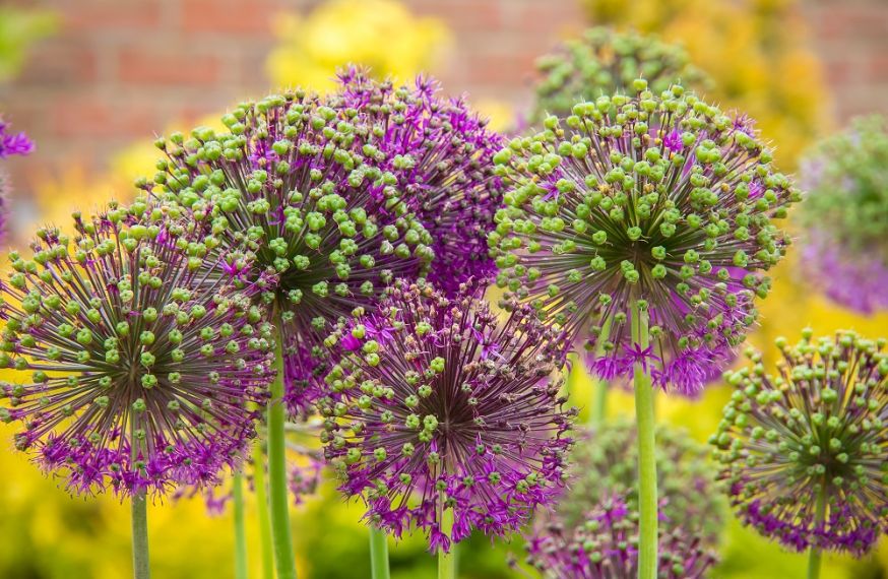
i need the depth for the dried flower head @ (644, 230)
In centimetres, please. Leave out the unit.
52.6

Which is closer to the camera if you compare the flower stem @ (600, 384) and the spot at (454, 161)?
spot at (454, 161)

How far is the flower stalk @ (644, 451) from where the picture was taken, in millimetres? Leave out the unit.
534

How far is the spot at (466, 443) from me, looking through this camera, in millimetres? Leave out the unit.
519

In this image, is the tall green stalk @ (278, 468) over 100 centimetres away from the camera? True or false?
false

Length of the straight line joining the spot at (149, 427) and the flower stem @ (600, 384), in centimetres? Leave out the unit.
31.3

